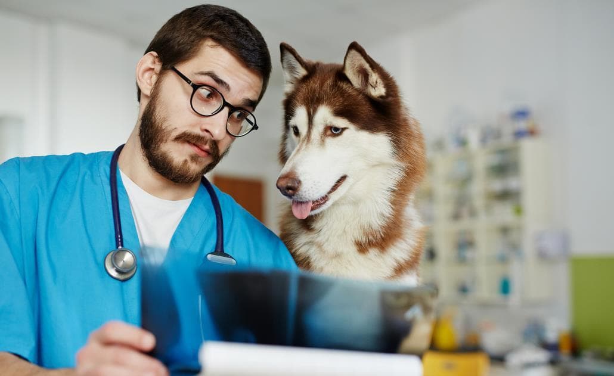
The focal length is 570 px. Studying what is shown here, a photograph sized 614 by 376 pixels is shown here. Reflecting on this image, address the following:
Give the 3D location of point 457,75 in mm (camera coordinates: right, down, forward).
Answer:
(1244, -926, 4727)

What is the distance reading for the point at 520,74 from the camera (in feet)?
13.8

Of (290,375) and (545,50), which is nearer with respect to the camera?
(290,375)

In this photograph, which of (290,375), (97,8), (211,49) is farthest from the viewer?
(97,8)

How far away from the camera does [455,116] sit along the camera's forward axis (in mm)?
4664

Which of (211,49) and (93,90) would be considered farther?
(93,90)

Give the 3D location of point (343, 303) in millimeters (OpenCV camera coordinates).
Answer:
(41, 130, 645)

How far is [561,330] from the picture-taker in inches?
146

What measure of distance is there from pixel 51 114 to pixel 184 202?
156 inches

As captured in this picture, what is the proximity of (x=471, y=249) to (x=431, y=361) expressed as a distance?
1179 millimetres

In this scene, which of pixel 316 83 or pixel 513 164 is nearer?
pixel 316 83

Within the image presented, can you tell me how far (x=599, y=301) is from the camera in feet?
11.8

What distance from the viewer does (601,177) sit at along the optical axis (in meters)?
3.66

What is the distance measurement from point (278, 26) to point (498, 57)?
172cm

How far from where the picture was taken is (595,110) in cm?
373

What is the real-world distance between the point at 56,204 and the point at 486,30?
4103 millimetres

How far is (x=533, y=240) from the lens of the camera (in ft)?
12.7

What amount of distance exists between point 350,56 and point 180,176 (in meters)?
0.43

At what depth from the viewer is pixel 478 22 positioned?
14.9 ft

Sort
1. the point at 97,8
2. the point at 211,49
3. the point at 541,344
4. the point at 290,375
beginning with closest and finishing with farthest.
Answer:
the point at 290,375, the point at 211,49, the point at 541,344, the point at 97,8

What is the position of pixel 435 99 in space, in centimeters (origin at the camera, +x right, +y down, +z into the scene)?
(110, -76, 491)

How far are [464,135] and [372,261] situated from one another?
3452mm

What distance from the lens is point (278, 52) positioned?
1.30 m
